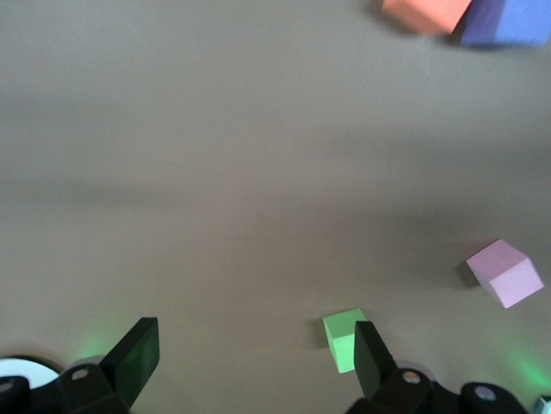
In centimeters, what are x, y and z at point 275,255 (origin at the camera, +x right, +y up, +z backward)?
(-0.5, -6.5, -48.7)

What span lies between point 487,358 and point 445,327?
12.5 centimetres

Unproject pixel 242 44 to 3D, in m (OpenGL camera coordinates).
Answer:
(-0.041, 0.189, -0.379)

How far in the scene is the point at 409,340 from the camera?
0.572 metres

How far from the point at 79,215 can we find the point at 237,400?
417mm

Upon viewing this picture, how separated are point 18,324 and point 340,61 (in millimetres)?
593

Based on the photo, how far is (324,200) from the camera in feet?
1.507

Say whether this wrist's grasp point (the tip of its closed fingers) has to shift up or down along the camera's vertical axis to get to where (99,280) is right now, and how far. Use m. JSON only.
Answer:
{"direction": "down", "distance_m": 0.039}

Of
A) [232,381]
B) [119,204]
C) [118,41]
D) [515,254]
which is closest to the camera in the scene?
[118,41]

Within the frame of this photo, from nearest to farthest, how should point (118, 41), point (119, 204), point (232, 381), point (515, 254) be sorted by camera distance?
point (118, 41)
point (119, 204)
point (515, 254)
point (232, 381)

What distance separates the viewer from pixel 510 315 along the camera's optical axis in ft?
1.864

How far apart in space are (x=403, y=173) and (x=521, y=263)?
0.206m

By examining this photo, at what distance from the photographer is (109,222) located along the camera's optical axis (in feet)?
1.472

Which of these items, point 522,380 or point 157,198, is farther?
point 522,380

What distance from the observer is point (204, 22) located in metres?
0.368

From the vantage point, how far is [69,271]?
472mm

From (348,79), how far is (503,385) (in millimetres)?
649

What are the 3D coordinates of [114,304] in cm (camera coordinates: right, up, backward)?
(-24.6, -14.2, -50.0)

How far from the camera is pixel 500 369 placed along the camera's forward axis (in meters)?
0.618

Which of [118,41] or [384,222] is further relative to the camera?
[384,222]

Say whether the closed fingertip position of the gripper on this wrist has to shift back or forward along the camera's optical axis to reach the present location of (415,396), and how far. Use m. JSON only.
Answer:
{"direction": "back", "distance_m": 0.069}

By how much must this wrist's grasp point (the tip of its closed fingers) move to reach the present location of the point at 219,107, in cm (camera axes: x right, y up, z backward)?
(-6.0, 18.7, -23.8)

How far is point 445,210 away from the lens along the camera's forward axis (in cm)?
48.0

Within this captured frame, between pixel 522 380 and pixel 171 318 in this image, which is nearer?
pixel 171 318

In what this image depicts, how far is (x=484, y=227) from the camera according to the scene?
0.495 metres

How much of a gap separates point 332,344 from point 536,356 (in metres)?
0.419

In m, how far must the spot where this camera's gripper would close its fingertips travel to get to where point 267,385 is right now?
0.492
